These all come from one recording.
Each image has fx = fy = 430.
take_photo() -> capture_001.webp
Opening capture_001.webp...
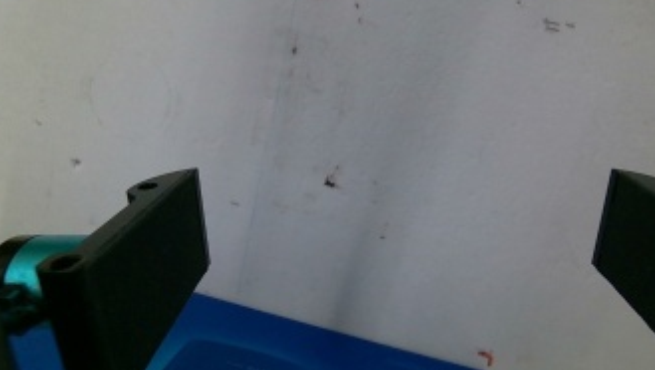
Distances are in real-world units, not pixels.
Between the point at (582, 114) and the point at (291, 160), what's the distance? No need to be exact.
~16 cm
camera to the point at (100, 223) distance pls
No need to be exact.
~27 cm
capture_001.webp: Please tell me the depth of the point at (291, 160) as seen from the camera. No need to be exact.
~25 cm
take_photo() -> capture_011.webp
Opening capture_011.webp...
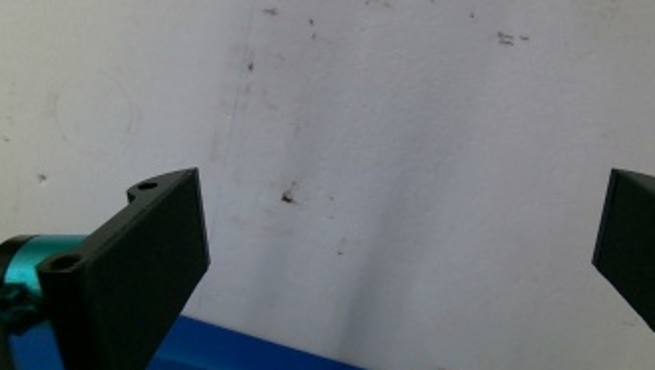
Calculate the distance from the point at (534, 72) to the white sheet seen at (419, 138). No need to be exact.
~7 cm
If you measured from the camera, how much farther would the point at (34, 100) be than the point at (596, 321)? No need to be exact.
~5 cm
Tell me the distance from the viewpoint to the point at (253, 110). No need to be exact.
~25 cm
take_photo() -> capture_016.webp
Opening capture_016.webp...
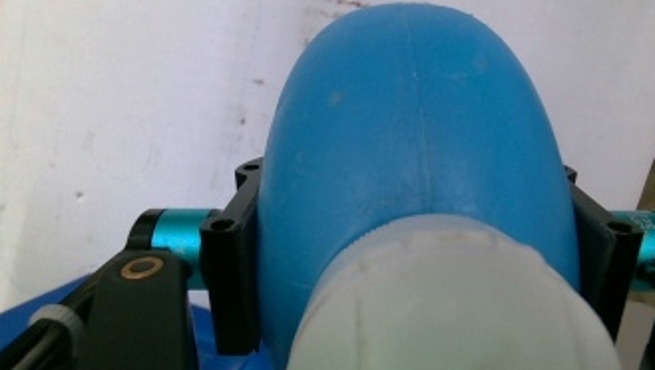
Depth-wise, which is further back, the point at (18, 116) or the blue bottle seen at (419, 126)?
the point at (18, 116)
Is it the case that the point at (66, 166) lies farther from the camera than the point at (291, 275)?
yes
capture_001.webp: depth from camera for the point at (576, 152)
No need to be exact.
~22 cm
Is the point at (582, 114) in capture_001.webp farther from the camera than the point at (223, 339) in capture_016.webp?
yes
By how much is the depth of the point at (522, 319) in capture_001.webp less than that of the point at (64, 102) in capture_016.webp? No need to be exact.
11 cm
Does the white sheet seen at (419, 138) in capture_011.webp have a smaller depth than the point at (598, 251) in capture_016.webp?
no
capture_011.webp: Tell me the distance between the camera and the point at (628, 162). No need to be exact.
~21 cm
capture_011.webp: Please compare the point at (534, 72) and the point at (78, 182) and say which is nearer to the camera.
the point at (534, 72)
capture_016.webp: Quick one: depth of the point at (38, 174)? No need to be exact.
~36 cm
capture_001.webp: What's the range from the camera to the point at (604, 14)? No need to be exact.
~21 cm
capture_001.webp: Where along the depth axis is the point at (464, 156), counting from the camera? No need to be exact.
~23 cm
